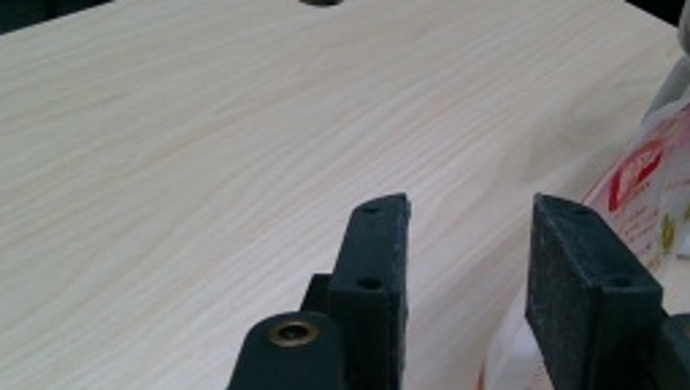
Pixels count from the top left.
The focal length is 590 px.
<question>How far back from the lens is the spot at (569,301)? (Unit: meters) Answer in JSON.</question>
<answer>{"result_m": 0.084}</answer>
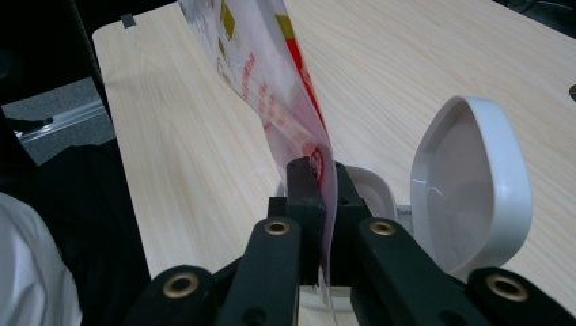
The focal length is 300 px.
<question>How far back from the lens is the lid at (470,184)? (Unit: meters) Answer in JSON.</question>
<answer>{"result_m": 0.120}</answer>
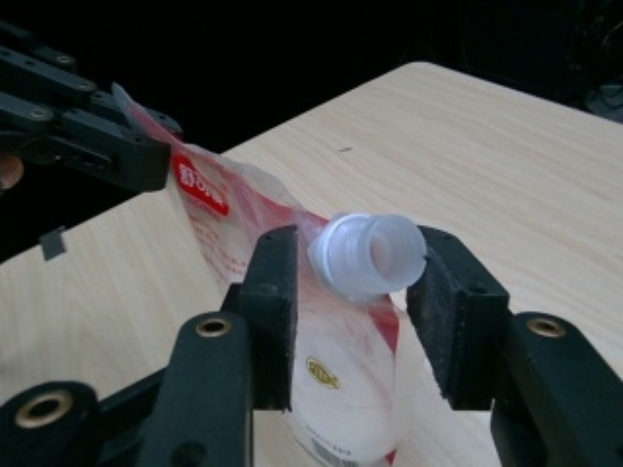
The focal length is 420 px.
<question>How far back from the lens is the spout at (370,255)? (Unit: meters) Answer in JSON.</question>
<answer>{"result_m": 0.083}</answer>
